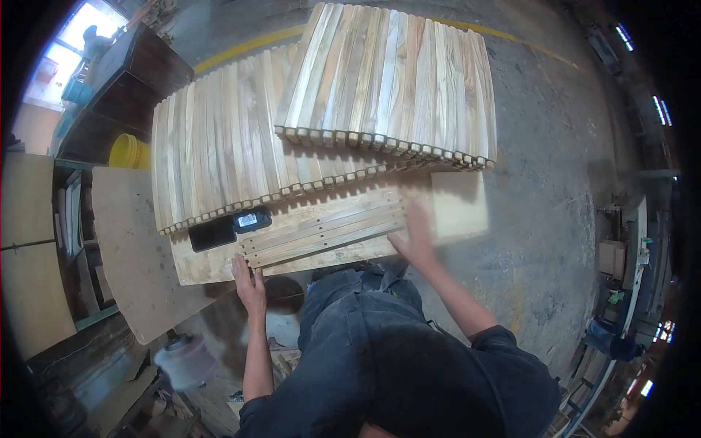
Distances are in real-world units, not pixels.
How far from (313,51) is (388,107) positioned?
0.223 m

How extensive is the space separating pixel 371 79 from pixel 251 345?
2.155 ft

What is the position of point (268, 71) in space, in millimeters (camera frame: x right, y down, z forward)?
(-202, -425, 466)

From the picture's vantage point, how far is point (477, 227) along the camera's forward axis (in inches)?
22.80

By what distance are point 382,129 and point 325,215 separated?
0.829 feet

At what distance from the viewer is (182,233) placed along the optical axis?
1.828ft

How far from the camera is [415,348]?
0.786ft

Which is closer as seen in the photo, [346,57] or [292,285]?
[346,57]

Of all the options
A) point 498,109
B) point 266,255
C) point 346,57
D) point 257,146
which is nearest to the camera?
point 346,57

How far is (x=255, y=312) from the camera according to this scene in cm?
50.7

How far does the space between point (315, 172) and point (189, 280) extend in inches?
20.65

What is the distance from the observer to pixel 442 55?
395mm

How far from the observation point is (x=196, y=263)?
0.572m

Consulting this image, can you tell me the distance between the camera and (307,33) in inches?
14.98

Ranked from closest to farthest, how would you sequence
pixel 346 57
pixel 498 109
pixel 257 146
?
pixel 346 57 < pixel 257 146 < pixel 498 109

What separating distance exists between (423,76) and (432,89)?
3.9 centimetres

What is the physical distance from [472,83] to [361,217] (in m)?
0.461

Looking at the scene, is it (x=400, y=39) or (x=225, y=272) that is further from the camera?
(x=225, y=272)

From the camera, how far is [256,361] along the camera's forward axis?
0.425 metres

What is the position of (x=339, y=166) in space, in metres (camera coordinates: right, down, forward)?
(-0.010, -0.142, 0.487)

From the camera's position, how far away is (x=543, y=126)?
140.8cm

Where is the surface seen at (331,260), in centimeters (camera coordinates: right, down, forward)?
(-3.3, 7.6, 58.0)
